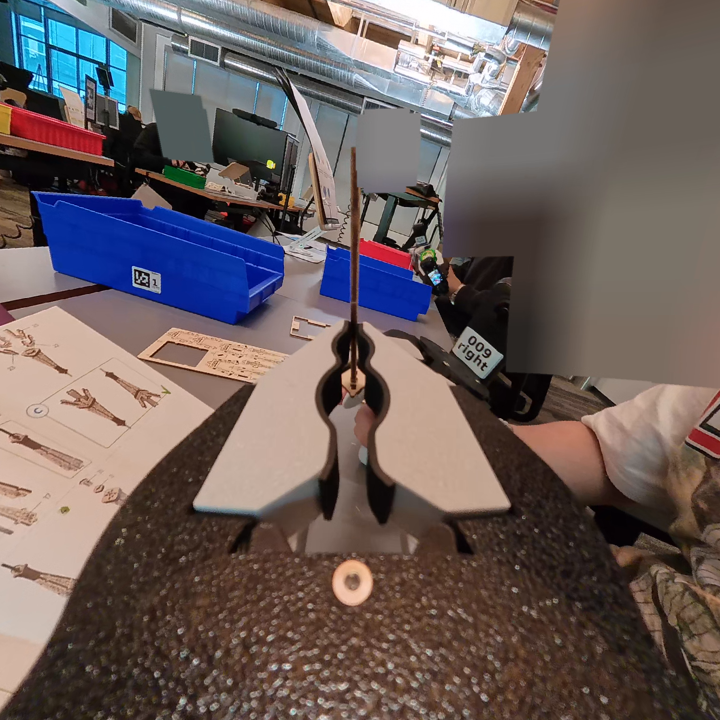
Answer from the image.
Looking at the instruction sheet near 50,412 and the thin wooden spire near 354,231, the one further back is the instruction sheet.
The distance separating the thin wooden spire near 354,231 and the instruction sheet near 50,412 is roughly 22.3 centimeters.
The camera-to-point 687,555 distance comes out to 27.7 centimeters.
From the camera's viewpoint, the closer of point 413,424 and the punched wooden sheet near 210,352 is point 413,424.
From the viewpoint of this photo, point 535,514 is 6.4 centimeters away.
